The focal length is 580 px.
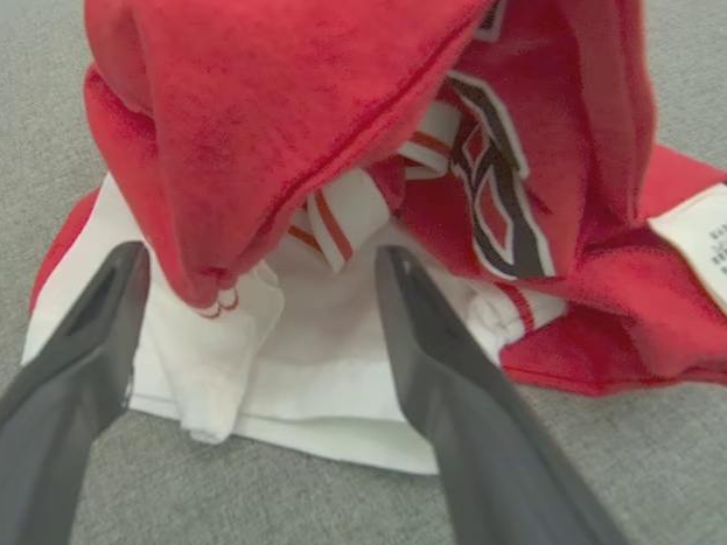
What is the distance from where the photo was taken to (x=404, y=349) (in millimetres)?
94

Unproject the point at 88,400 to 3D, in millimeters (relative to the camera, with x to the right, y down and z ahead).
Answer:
(-37, 18, 74)

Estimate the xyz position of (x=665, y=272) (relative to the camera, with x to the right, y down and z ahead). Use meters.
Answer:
(0.063, -0.001, 0.138)

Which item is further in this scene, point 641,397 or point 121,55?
point 641,397

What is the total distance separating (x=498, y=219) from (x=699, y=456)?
7.3 centimetres

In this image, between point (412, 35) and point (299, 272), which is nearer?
point (412, 35)

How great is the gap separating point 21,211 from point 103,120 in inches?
3.41

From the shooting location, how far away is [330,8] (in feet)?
0.24

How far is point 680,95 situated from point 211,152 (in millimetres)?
242

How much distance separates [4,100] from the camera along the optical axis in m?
0.23

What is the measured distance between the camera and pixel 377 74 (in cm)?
7.4

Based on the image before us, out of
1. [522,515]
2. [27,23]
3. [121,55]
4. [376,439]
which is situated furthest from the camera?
[27,23]

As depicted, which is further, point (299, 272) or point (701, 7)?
point (701, 7)

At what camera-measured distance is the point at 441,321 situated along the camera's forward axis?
3.68 inches

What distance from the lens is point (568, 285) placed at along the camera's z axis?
5.57 inches

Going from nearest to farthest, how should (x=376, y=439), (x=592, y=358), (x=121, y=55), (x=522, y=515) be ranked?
(x=522, y=515) < (x=121, y=55) < (x=376, y=439) < (x=592, y=358)

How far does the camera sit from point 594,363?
16.2 cm

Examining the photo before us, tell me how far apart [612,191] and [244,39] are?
0.08 meters

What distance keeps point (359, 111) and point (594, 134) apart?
0.191 ft

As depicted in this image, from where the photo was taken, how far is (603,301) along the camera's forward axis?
0.14m

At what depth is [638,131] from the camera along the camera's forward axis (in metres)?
0.11

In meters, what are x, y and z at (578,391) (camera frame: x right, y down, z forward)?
(0.052, 0.029, 0.161)
